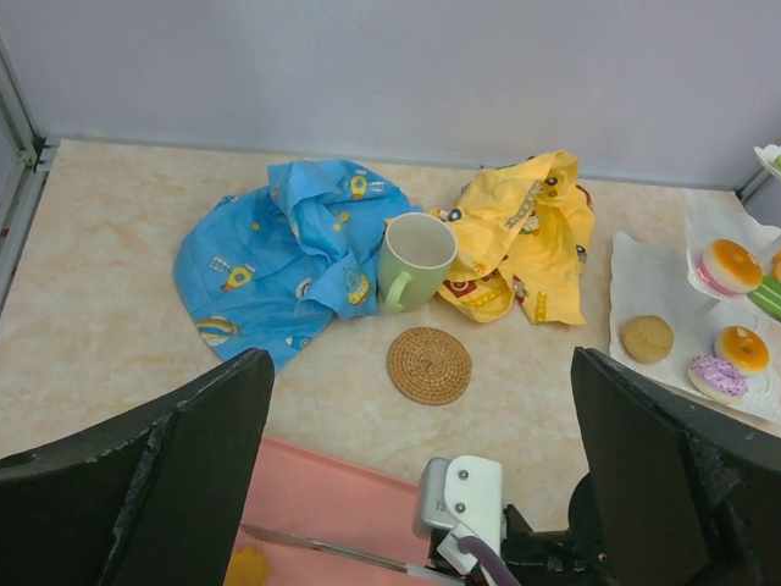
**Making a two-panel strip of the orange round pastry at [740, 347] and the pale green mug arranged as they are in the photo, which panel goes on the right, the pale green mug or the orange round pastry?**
the orange round pastry

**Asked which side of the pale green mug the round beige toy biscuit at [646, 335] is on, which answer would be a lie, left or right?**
left

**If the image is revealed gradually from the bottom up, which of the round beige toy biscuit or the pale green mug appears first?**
the round beige toy biscuit

